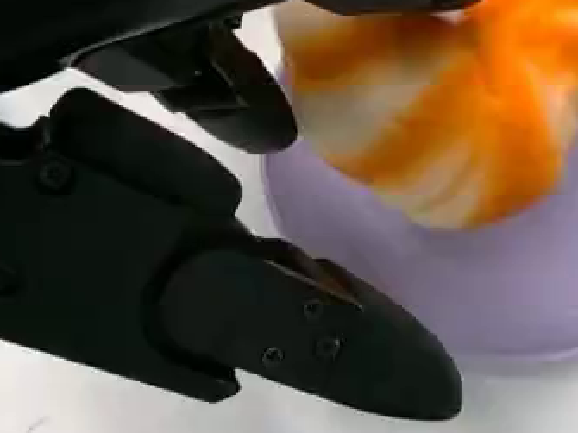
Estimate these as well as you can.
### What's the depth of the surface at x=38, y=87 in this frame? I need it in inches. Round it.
15

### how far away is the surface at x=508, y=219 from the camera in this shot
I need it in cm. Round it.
27

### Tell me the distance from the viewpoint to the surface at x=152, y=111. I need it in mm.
355

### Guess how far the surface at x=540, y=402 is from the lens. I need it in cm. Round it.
25

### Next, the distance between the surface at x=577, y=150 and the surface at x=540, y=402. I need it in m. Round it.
0.10

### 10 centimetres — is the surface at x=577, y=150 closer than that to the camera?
no

